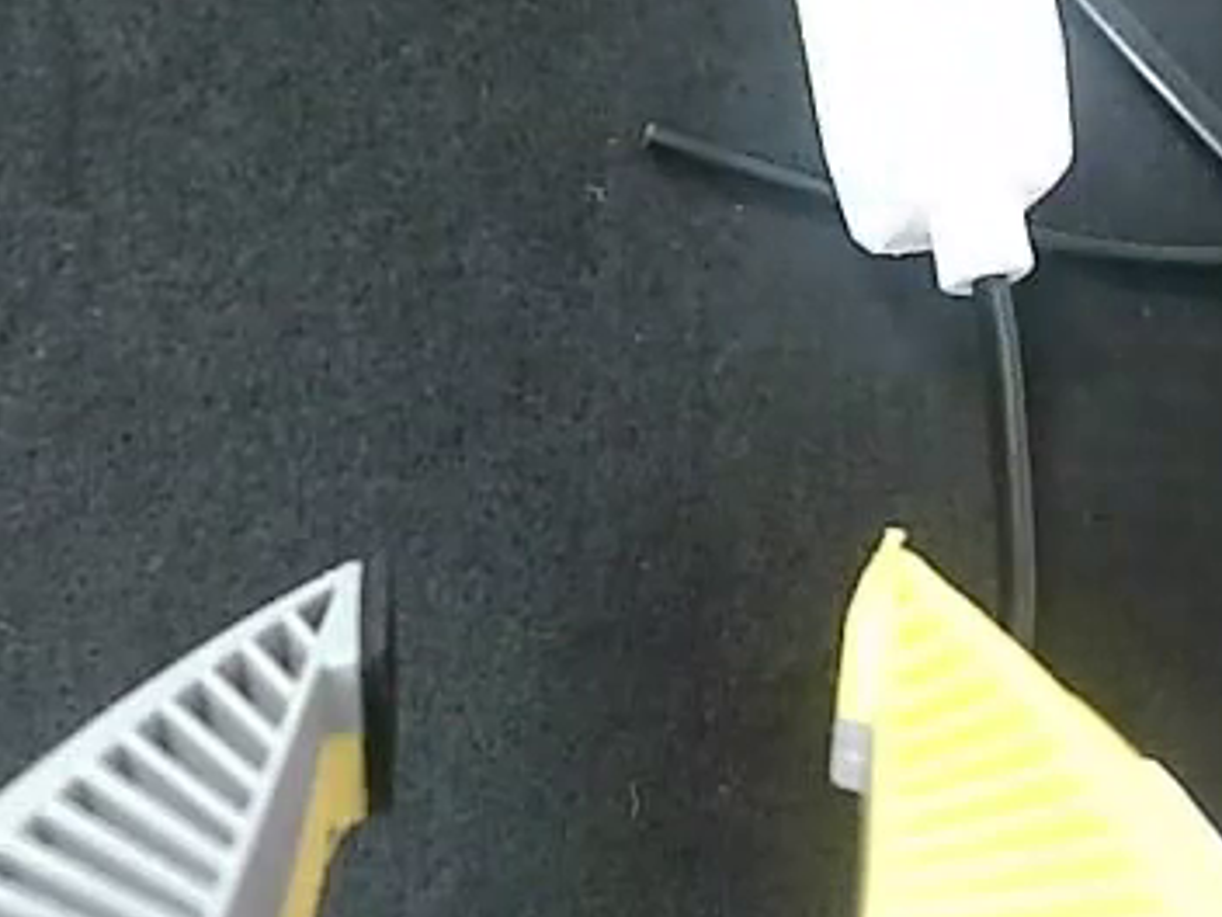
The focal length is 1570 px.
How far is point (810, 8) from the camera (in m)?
0.184
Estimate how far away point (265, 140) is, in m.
0.199
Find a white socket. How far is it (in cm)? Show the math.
Pixel: (932, 5)
Opposite edges: (806, 58), (1055, 10)
Span in pixels = √((1055 - 806)² + (58 - 10)²) = 254 px
Real span ≈ 2.7 cm
Distance = focal length × real span / span in pixels = 1570 × 2.7 / 254 = 16.7 cm
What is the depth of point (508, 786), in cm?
17.5
